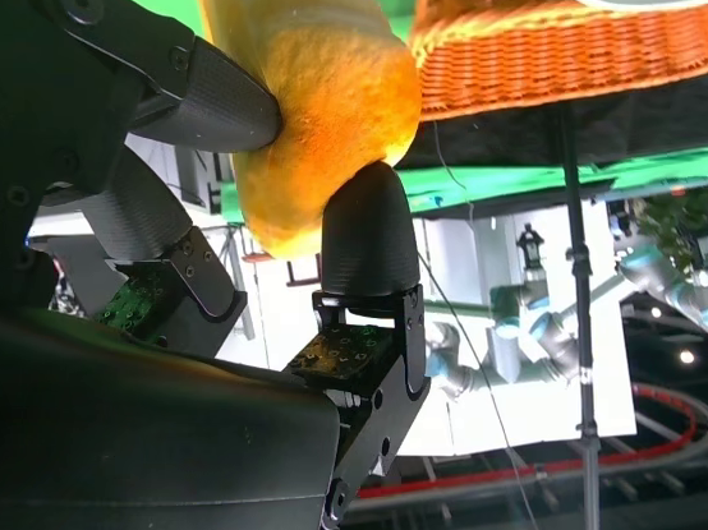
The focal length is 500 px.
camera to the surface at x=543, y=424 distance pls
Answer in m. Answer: 1.970 m.
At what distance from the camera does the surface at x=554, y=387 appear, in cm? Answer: 179.6 cm.
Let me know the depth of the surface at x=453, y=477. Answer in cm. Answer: 455.6 cm.
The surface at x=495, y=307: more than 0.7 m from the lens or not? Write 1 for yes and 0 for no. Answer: 1
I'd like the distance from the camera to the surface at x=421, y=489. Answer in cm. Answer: 415.0 cm.
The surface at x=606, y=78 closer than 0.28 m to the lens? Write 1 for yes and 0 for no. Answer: 0
